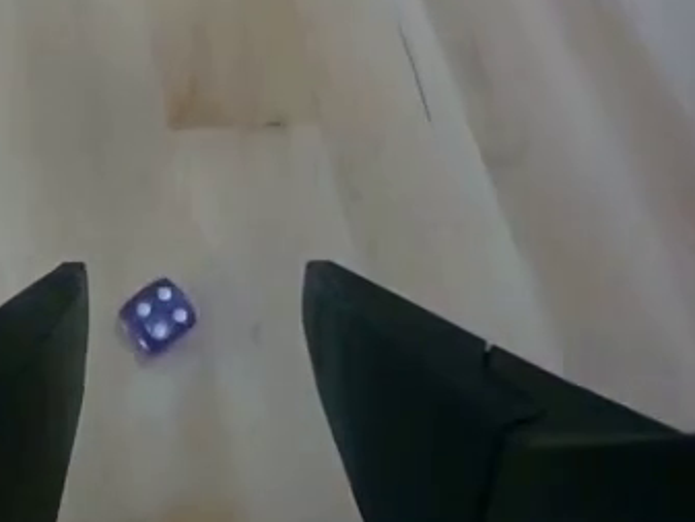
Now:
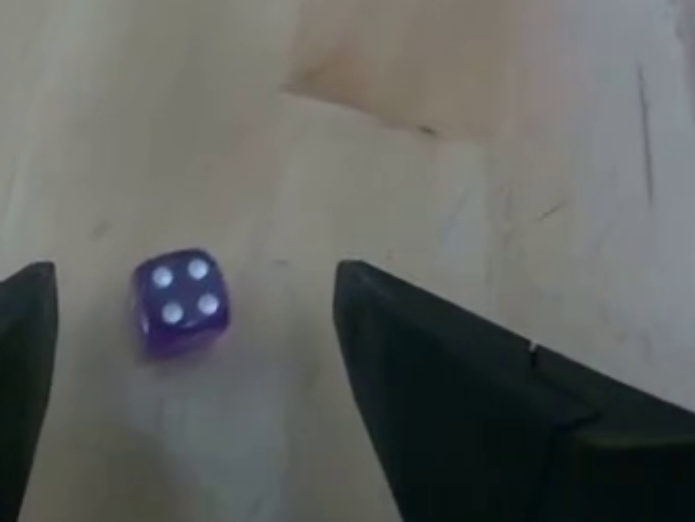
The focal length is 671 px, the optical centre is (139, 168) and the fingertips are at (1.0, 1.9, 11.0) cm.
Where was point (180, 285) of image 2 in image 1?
[157, 309]
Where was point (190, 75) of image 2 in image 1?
[97, 141]
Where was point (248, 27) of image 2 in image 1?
[123, 85]
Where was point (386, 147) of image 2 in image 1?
[253, 149]
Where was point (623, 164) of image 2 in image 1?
[410, 109]
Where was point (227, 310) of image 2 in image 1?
[194, 315]
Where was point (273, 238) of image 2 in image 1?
[205, 248]
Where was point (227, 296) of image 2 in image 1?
[191, 305]
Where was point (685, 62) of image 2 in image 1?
[426, 12]
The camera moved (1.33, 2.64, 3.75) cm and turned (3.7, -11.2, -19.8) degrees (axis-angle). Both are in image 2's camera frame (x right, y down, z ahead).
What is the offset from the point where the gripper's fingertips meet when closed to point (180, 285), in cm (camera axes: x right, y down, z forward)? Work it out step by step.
Match in image 1: (157, 309)
Lens distortion: small
Corrected for the turn = (157, 309) rotated by (-3.7, 11.2, 19.8) degrees = (231, 378)
Disparity in y = 378 - 285 = 93 px
Pixels from centre = 378 - 168 = 210 px
Depth = (focal length · move down - pixels from centre · move ahead) / disparity = (671 · 2.64 - 210 · 3.75) / 93 = (1771.44 - 787.5) / 93 = 983.94 / 93 = 10.6 cm
Right of the camera = (x - centre x) · depth / focal length = (180 - 139) · 10.6 / 671 = 0.6 cm
Down from the camera = (y - centre y) · depth / focal length = (285 - 168) · 10.6 / 671 = 1.8 cm
From the fingertips = (right, down, depth) - fingertips = (0.6, 1.8, 10.6) - (1.0, 1.9, 11.0) = (-0.4, -0.1, -0.4) cm
Would closing now pinch that exact spot? yes
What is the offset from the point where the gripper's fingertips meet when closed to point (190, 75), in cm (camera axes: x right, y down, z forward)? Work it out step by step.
Match in image 1: (97, 141)
Lens distortion: small
Corrected for the turn = (97, 141) rotated by (-3.7, 11.2, 19.8) degrees = (230, 193)
Disparity in y = 193 - 75 = 118 px
Pixels from centre = 193 - 168 = 25 px
Depth = (focal length · move down - pixels from centre · move ahead) / disparity = (671 · 2.64 - 25 · 3.75) / 118 = (1771.44 - 93.75) / 118 = 1677.69 / 118 = 14.2 cm
Right of the camera = (x - centre x) · depth / focal length = (190 - 139) · 14.2 / 671 = 1.1 cm
Down from the camera = (y - centre y) · depth / focal length = (75 - 168) · 14.2 / 671 = -2.0 cm
From the fingertips = (right, down, depth) - fingertips = (1.1, -2.0, 14.2) - (1.0, 1.9, 11.0) = (0.1, -3.9, 3.2) cm
Would closing now pinch that exact spot? no
